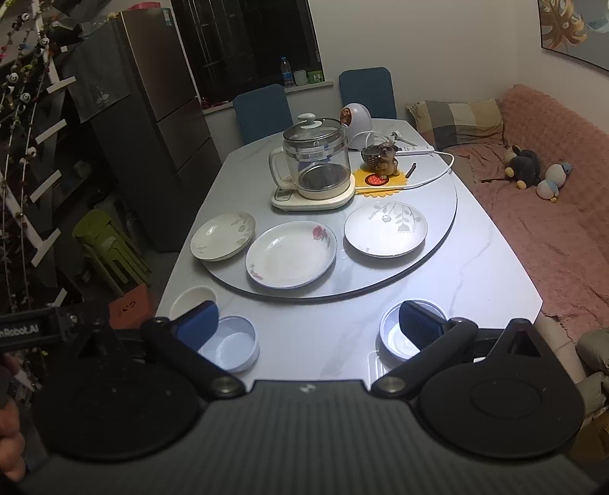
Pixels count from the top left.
(1) Would you say the spot at pixel 271,188 or the spot at pixel 90,111 is farther from the camera?
a. the spot at pixel 90,111
b. the spot at pixel 271,188
Solution: a
(2) what is distance of the spot at pixel 452,21 to the camera
a. 76 cm
b. 43 cm
c. 230 cm
d. 132 cm
Solution: d
(3) distance camera the spot at pixel 374,73
a. 161 cm
b. 54 cm
c. 94 cm
Solution: a
